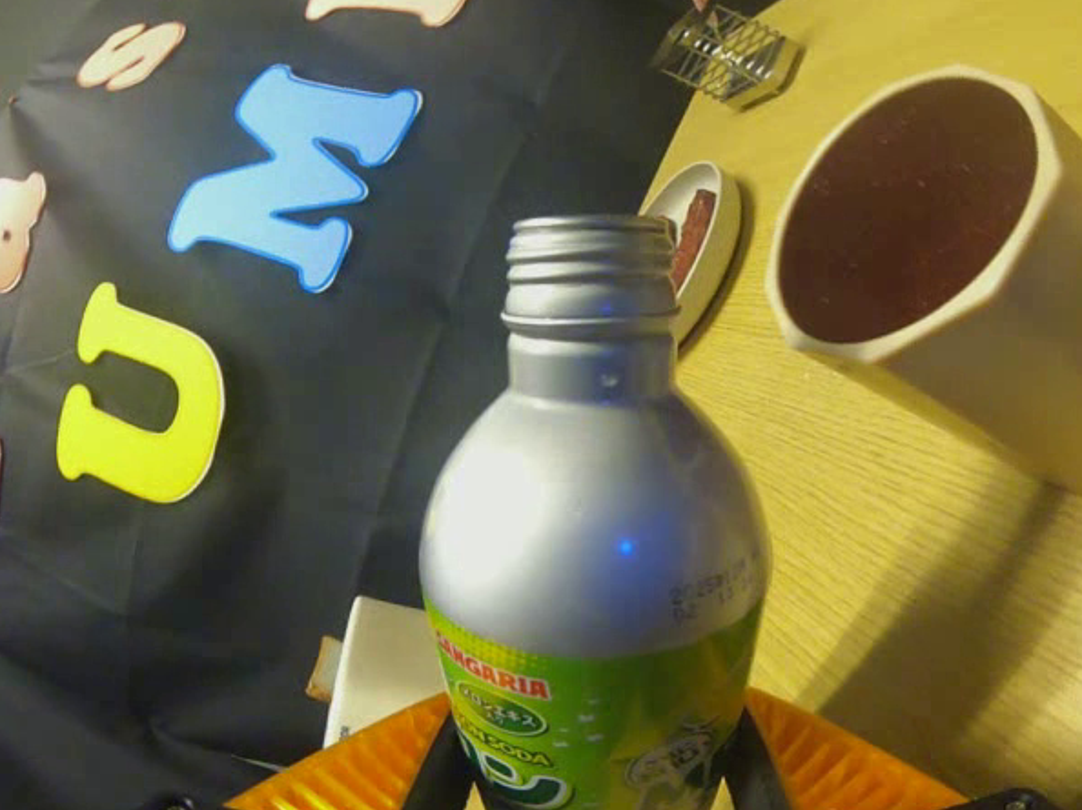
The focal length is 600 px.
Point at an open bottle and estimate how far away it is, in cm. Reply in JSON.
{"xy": [592, 567], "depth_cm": 8.5}
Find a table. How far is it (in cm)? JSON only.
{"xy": [1055, 603], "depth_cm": 14.3}
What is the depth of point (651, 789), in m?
0.105
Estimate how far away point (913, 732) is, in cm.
17.1
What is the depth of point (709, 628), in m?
0.092
